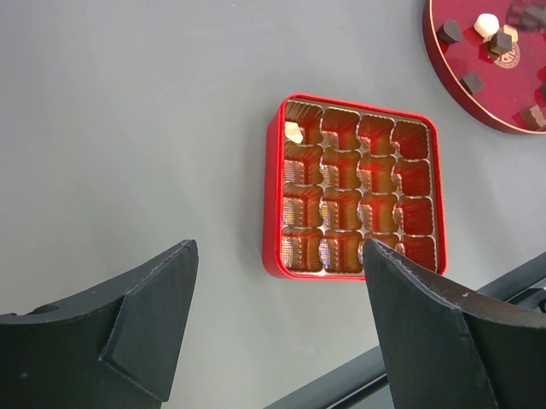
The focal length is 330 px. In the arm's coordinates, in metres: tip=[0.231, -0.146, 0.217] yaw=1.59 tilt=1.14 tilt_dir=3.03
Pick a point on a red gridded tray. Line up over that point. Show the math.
Red gridded tray: at (359, 181)
Spot straight below the gripper: (227, 272)
Gap right in the image ~ 0.133 m
Gap up in the image ~ 0.095 m
Image right, in the arm's axes = (cos(yaw), sin(yaw)) = (cos(1.59), sin(1.59)) = (-0.019, 1.000)
Image up, in the arm's axes = (-sin(yaw), cos(yaw)) = (-1.000, -0.019)
Move = gap right * image right + gap up * image up = 0.133 * (-0.019, 1.000) + 0.095 * (-1.000, -0.019) = (-0.098, 0.131) m
Goal = tip + move = (0.231, -0.146) + (-0.098, 0.131) = (0.133, -0.015) m
Distance to move = sqrt((-0.098)**2 + 0.131**2) = 0.164 m
Lined up before moving (within 0.02 m)? 0.164 >= 0.02, so no
